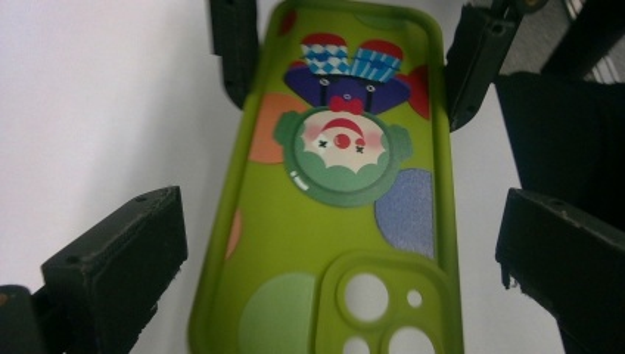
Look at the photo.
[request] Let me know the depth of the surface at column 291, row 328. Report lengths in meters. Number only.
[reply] 0.091
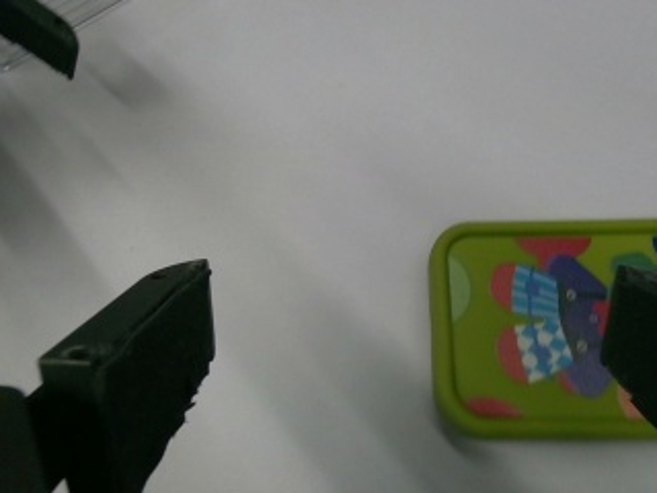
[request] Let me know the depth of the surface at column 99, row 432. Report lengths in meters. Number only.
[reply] 0.060
